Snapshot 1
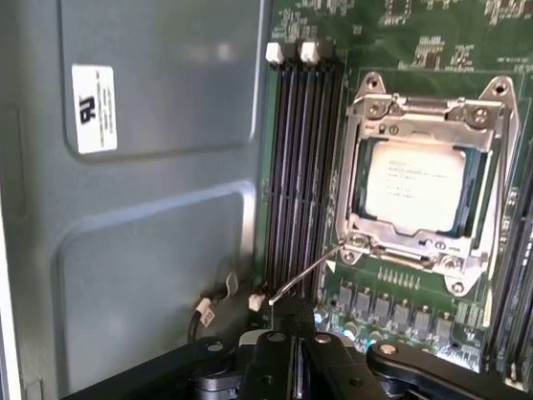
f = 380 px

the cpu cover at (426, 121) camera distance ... 174mm
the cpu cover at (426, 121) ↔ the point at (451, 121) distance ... 10mm
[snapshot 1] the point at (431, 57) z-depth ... 173mm
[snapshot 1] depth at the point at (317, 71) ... 197mm
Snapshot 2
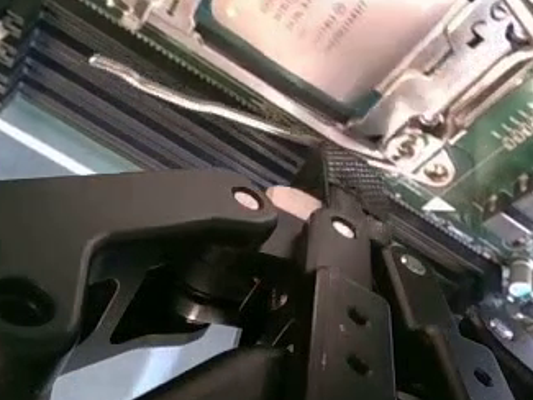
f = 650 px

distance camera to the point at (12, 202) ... 84mm
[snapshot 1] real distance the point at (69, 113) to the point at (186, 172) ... 64mm
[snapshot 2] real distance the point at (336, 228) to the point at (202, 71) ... 53mm
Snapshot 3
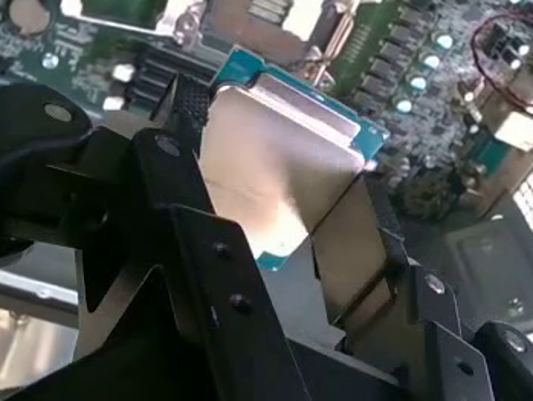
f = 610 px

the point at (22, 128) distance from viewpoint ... 93mm
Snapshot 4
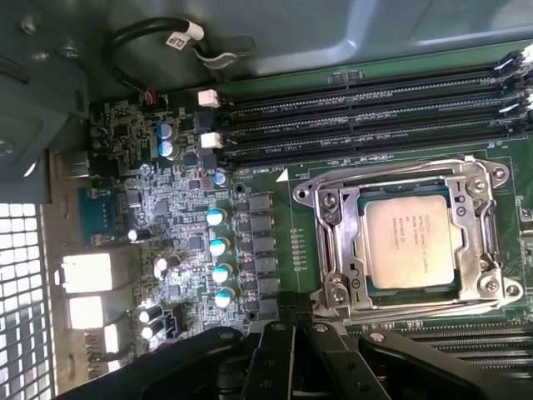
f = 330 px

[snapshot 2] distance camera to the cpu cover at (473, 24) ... 120mm
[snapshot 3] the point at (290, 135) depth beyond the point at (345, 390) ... 56mm
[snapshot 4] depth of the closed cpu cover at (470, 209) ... 151mm
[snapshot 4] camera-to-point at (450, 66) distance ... 156mm
